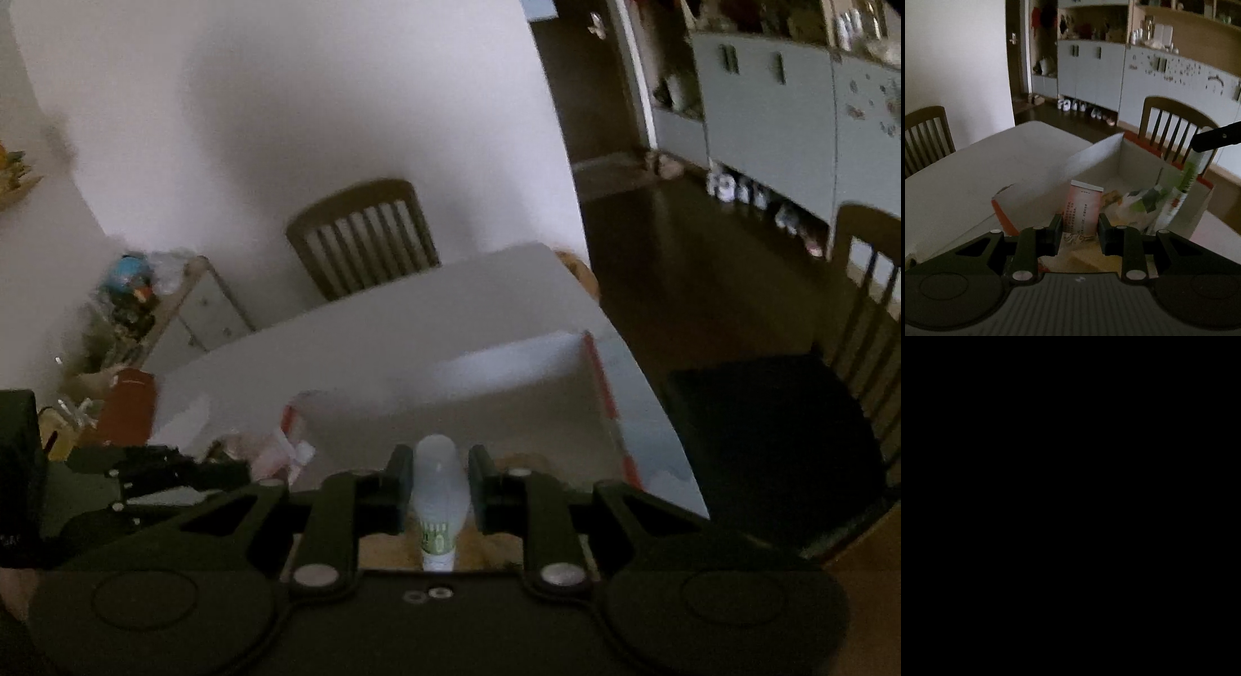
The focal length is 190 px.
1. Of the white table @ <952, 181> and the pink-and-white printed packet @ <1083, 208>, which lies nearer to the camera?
The pink-and-white printed packet is the nearer one.
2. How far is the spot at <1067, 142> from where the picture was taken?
Approximately 551 millimeters.
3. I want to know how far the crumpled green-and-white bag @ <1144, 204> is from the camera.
Approximately 305 millimeters.
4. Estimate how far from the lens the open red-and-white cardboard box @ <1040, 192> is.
It's 298 millimeters away.
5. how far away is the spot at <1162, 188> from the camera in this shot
Somewhere near 332 millimeters.
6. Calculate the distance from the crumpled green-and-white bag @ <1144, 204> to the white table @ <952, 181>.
About 436 millimeters, straight-line.
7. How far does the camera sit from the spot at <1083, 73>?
It's 2174 millimeters away.
